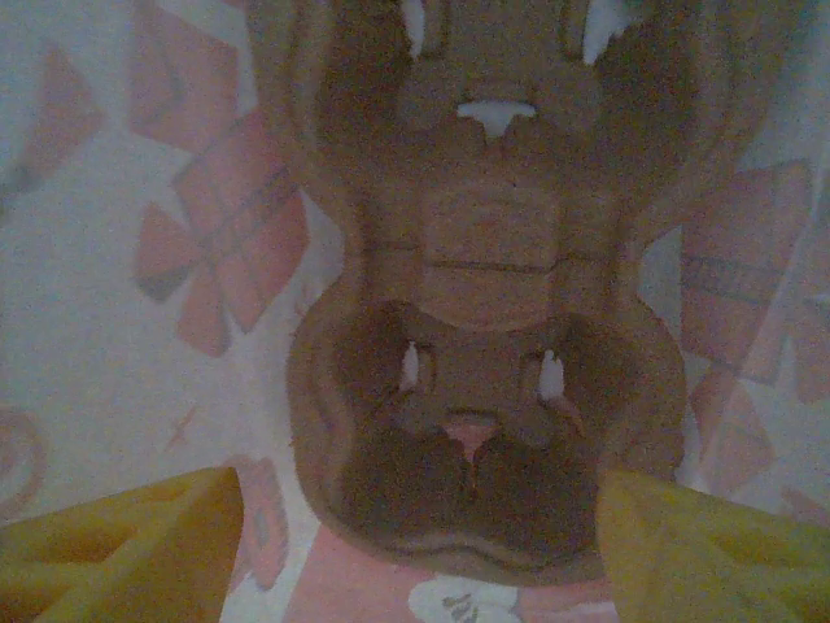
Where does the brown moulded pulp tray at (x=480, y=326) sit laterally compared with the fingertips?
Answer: 1.5 cm to the right
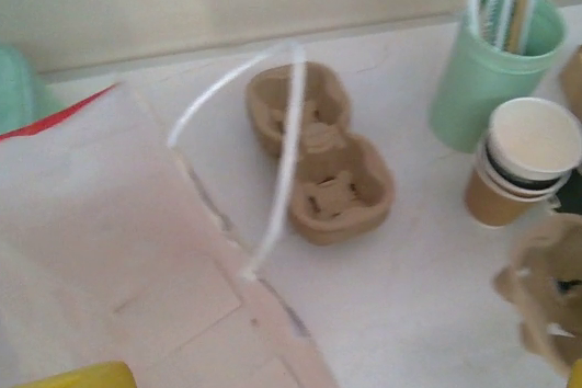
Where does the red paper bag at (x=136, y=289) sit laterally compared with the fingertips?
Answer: 21.7 cm to the left
